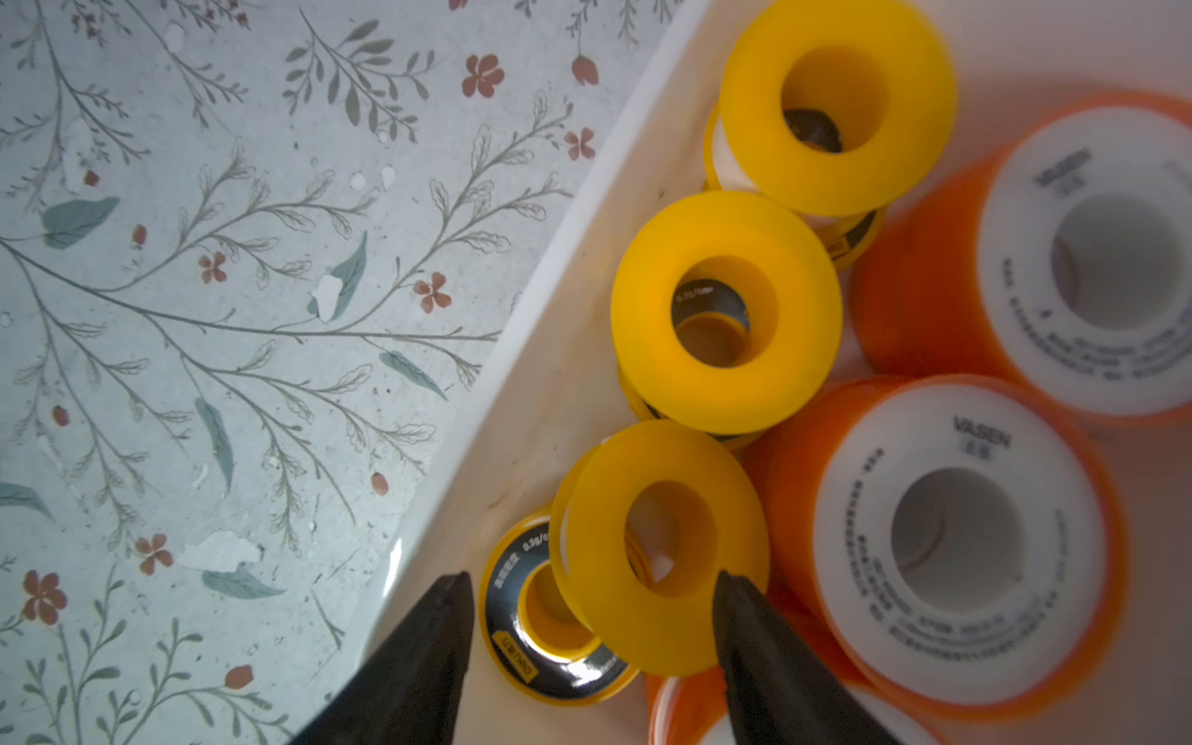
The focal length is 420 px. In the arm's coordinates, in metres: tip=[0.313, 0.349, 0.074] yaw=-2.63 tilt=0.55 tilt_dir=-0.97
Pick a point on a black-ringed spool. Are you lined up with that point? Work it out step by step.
Black-ringed spool: pixel (542, 619)
Where the gripper would land: (593, 594)
Error right in the picture ≈ -0.018 m
Error up in the picture ≈ -0.021 m
Picture right, in the arm's axes = (cos(yaw), sin(yaw)) = (cos(-2.63), sin(-2.63)) = (-0.872, -0.490)
Picture up, in the arm's axes = (-sin(yaw), cos(yaw)) = (0.490, -0.872)
Move = error right × picture right + error up × picture up = -0.018 × (-0.872, -0.490) + (-0.021) × (0.490, -0.872) = (0.005, 0.027) m
New position = tip + move = (0.313, 0.349) + (0.005, 0.027) = (0.318, 0.376) m
Distance to move = √(0.005² + 0.027²) = 0.027 m
Lined up (within 0.02 m)? 0.027 ≥ 0.02, so no
